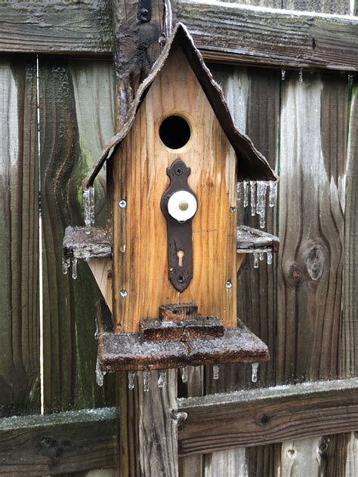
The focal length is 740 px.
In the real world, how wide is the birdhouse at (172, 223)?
0.260 metres

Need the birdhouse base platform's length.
0.203 metres

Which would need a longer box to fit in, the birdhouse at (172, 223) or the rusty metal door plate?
the birdhouse

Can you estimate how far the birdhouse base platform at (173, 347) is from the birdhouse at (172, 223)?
0.154 metres

